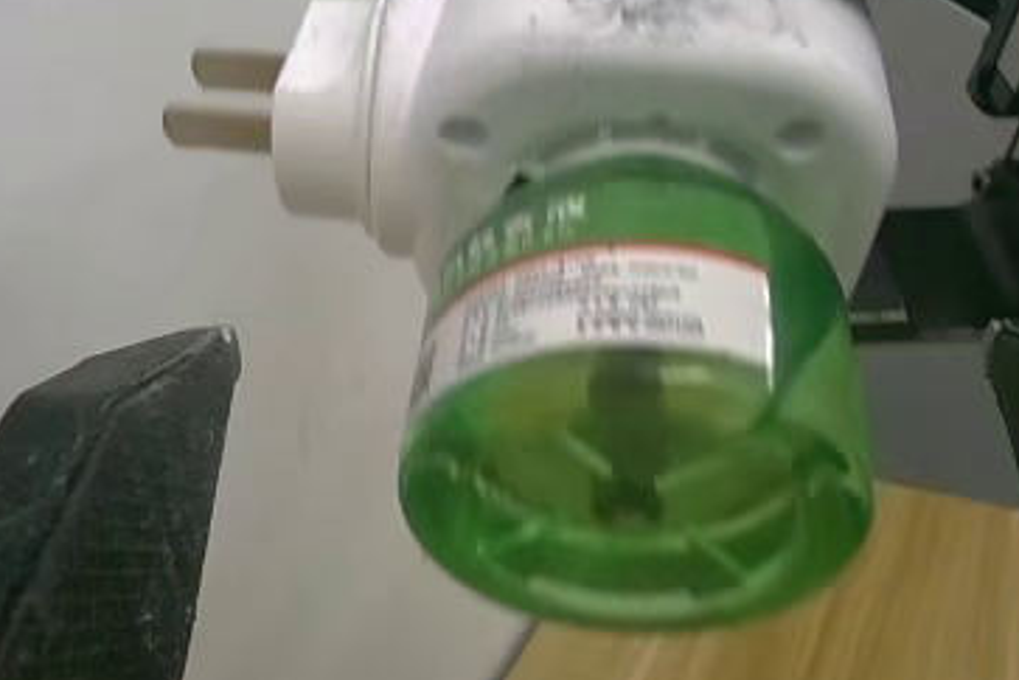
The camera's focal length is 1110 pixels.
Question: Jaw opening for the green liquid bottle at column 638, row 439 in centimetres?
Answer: 4

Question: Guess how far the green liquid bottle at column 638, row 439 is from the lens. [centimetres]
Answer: 9

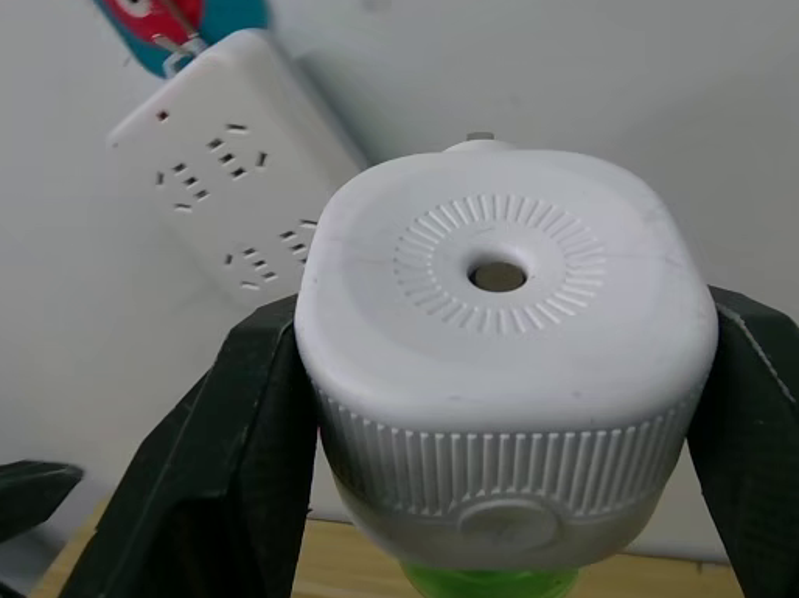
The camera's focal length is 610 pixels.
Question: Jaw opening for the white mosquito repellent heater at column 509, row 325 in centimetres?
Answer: 5

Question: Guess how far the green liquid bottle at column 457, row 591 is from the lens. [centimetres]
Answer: 10

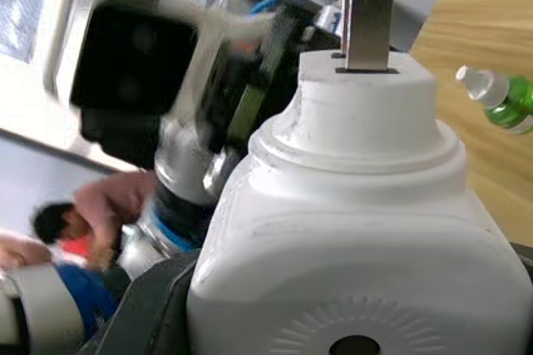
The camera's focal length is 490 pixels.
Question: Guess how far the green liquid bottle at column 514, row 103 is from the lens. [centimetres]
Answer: 39

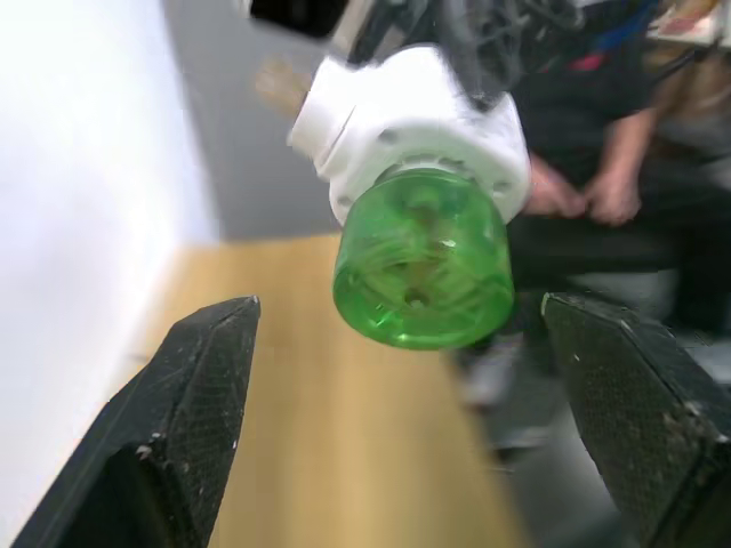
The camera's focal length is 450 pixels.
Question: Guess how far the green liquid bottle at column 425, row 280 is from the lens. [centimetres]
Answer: 11

